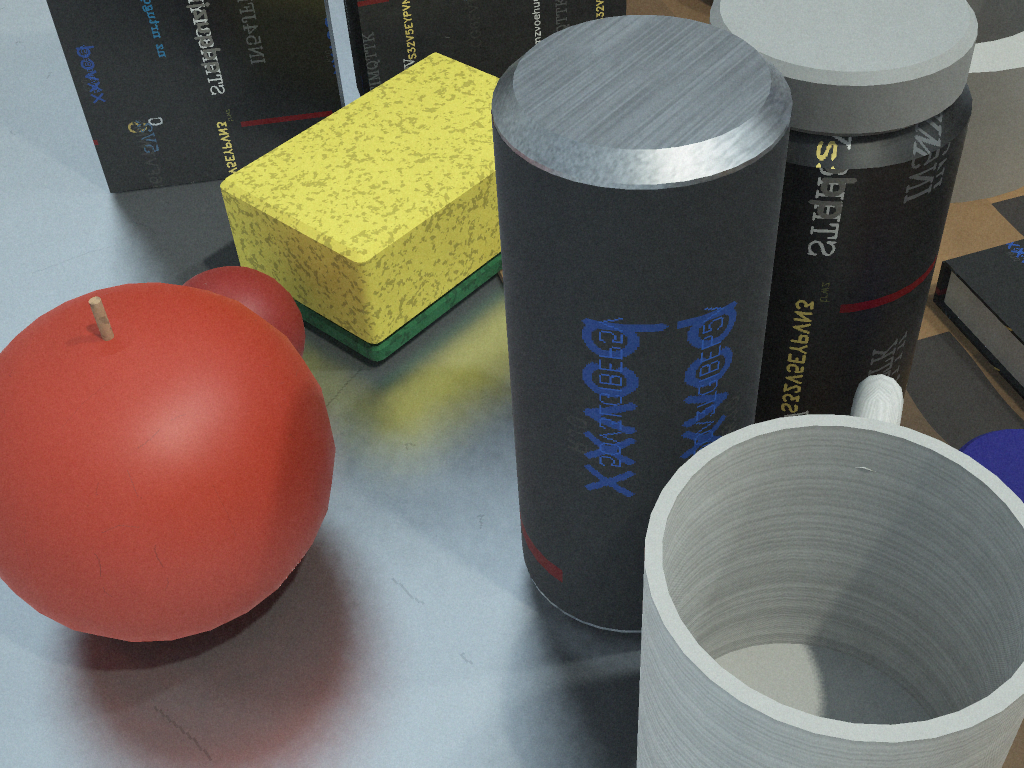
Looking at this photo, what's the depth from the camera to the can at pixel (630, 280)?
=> 8.5 in.
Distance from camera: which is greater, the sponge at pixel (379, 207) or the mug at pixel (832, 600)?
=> The sponge.
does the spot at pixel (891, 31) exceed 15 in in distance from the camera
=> No.
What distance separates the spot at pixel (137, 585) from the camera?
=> 10.2 in.
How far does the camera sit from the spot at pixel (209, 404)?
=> 10.3 in.
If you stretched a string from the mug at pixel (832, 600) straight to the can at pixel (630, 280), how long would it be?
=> 3.9 in.
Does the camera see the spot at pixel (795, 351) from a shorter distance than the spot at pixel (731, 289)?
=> No.
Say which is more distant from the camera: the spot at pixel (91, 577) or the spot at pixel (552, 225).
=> The spot at pixel (91, 577).
